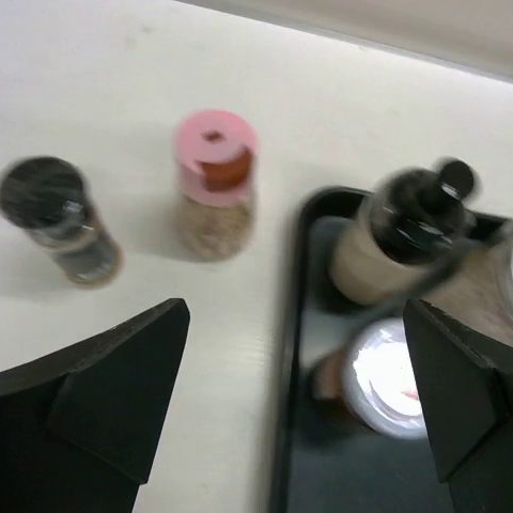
From the image, the width of the small black-capped bottle at (406, 224) is estimated at 5.4 cm.
The small black-capped bottle at (406, 224) appears at a camera distance of 23.6 cm.
Of the black tray at (328, 470) and the grey-lidded jar at (41, 195), the more distant from the viewpoint is the black tray.
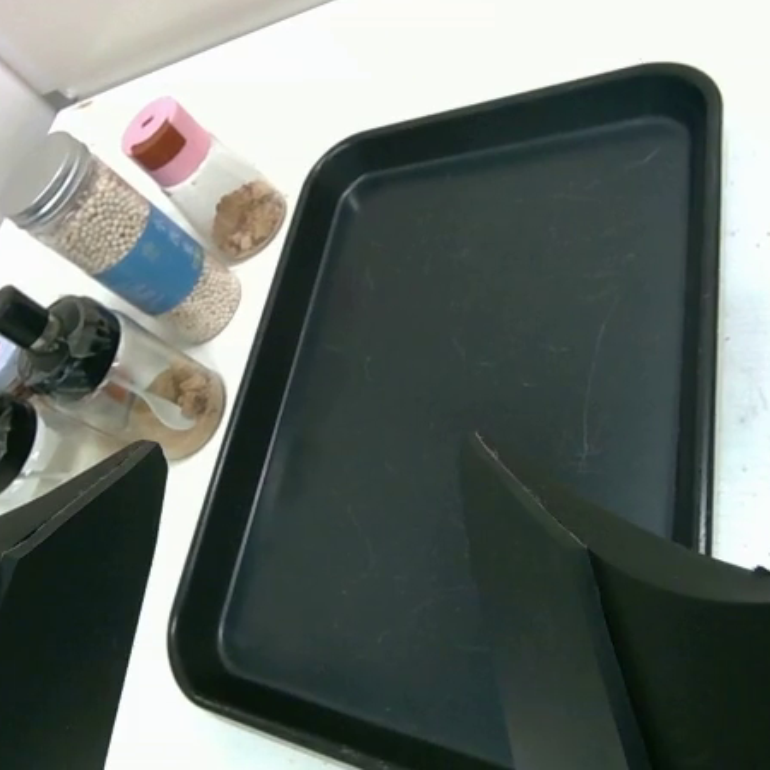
From the image, the width of the pink-capped jar at (233, 206) is estimated at 5.0 cm.
The black tray at (498, 269) appears at a camera distance of 35.8 cm.
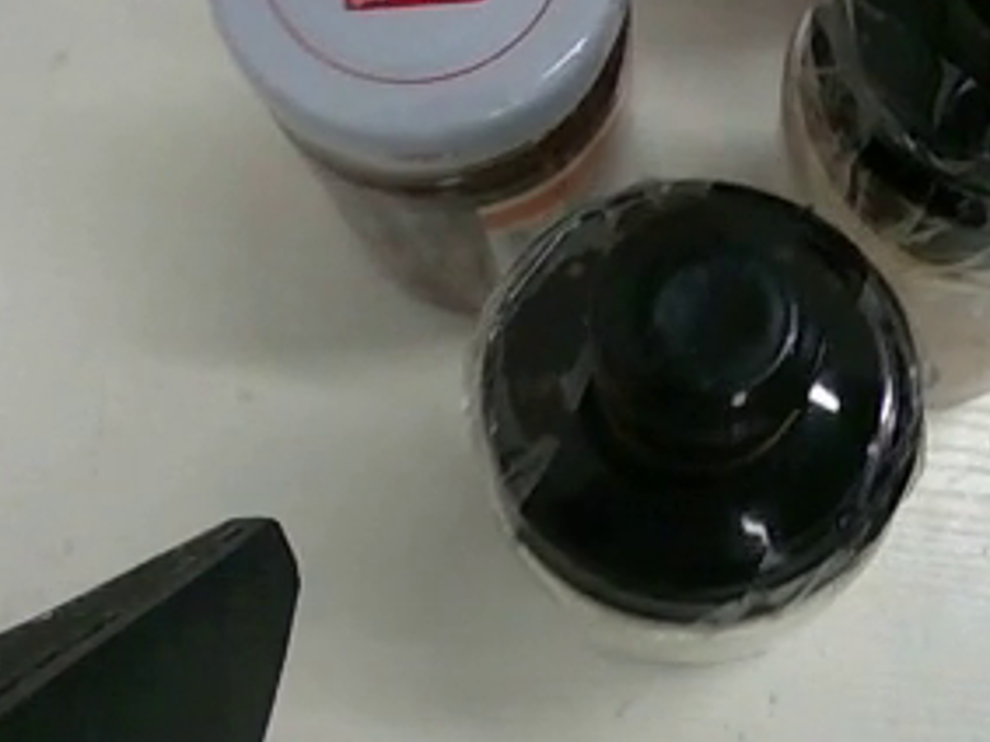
From the image, the width of the black-capped jar at (697, 400) is estimated at 5.6 cm.
The black-capped jar at (697, 400) appears at a camera distance of 13.7 cm.
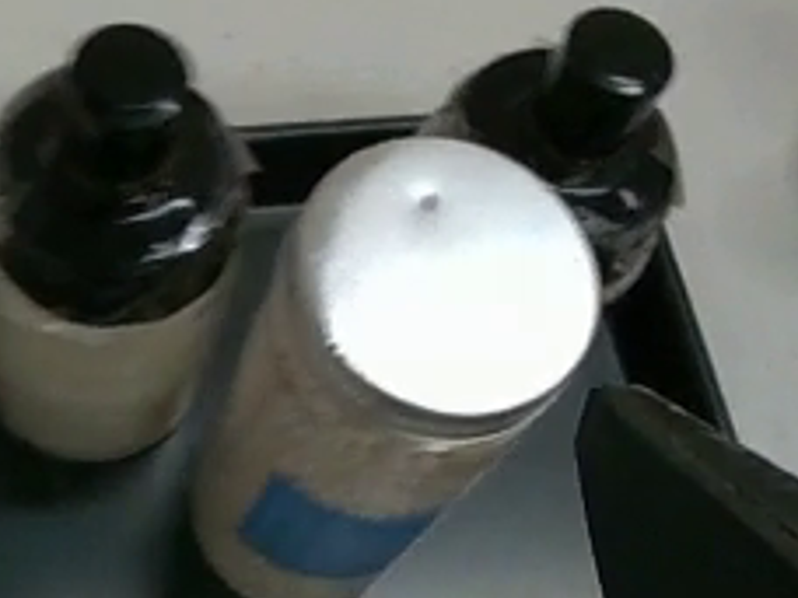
From the image, the width of the grey-lidded jar at (432, 302) is estimated at 5.3 cm.
The small black-capped bottle at (113, 176) appears at a camera distance of 27.9 cm.
